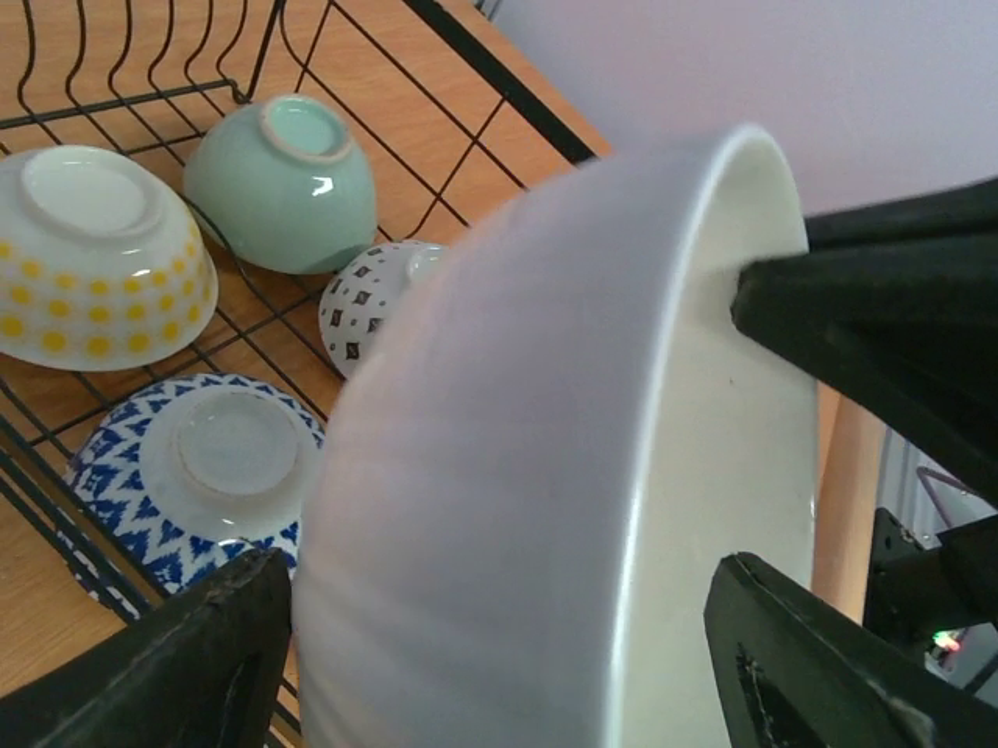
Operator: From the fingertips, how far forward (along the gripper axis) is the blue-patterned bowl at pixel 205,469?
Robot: Approx. 0.115 m.
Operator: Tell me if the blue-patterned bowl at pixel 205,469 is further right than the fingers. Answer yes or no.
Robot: No.
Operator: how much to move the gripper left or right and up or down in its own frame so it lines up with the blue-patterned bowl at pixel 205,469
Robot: Left 0.111 m and down 0.061 m.
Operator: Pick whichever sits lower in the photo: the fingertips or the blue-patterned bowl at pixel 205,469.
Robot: The fingertips.
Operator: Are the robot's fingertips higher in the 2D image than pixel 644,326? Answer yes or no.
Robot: No.
